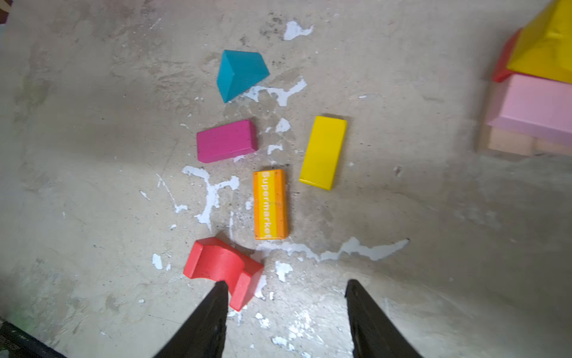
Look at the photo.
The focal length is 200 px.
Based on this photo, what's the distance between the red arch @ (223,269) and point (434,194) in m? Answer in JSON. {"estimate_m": 0.188}
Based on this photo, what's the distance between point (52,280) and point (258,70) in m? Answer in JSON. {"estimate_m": 0.353}
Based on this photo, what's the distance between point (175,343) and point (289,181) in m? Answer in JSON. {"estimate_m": 0.144}
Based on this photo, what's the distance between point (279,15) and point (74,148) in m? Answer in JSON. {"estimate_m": 0.317}
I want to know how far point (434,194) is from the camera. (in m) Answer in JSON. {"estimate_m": 0.162}
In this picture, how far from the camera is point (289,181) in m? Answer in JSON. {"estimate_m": 0.193}
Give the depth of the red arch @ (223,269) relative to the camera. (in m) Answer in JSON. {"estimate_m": 0.182}
